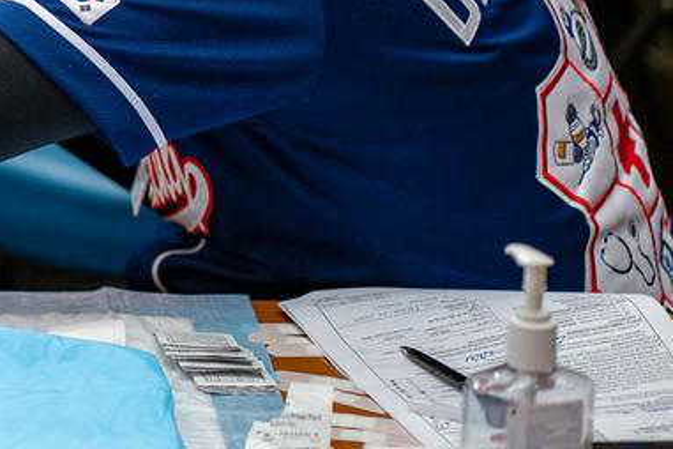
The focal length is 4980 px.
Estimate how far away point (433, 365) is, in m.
3.07
